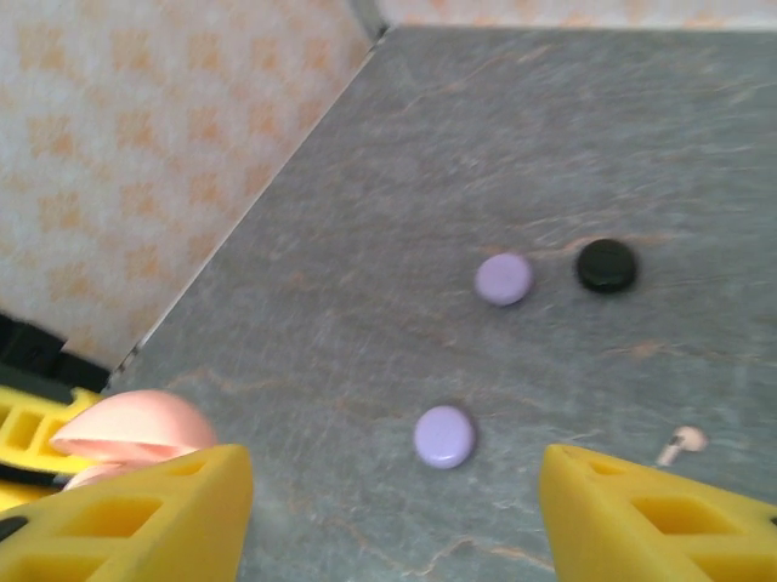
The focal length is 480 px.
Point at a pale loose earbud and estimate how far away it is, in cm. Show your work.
Location: (682, 445)
Edges: (660, 453), (702, 433)
Apparent size = sqrt((702 - 660)^2 + (453 - 433)^2) = 47 px
True size: about 3.1 cm
Distance from the camera = focal length * true size / apparent size = 480 * 3.1 / 47 = 31.7 cm
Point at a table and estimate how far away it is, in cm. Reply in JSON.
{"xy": [583, 109], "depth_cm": 50.1}
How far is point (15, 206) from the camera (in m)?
0.564
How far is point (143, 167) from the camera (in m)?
0.651
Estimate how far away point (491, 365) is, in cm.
40.8
